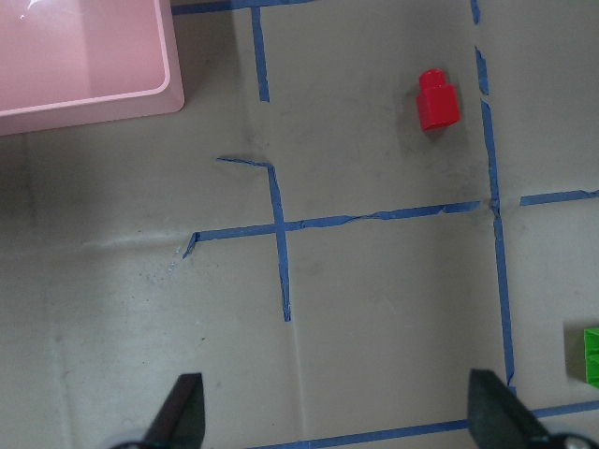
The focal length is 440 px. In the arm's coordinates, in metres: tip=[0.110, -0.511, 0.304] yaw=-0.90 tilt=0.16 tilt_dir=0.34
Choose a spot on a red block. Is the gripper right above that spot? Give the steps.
Red block: at (437, 98)
Where the gripper would land: (299, 288)
Error right in the picture ~ 0.142 m
Error up in the picture ~ 0.192 m
Picture right, in the arm's axes = (cos(yaw), sin(yaw)) = (cos(-0.90), sin(-0.90)) = (0.622, -0.783)
Picture up, in the arm's axes = (-sin(yaw), cos(yaw)) = (0.783, 0.622)
Move = error right * picture right + error up * picture up = 0.142 * (0.622, -0.783) + 0.192 * (0.783, 0.622) = (0.239, 0.008) m
New position = tip + move = (0.110, -0.511) + (0.239, 0.008) = (0.349, -0.503) m
Distance to move = sqrt(0.239**2 + 0.008**2) = 0.239 m
Lined up (within 0.02 m)? 0.239 >= 0.02, so no
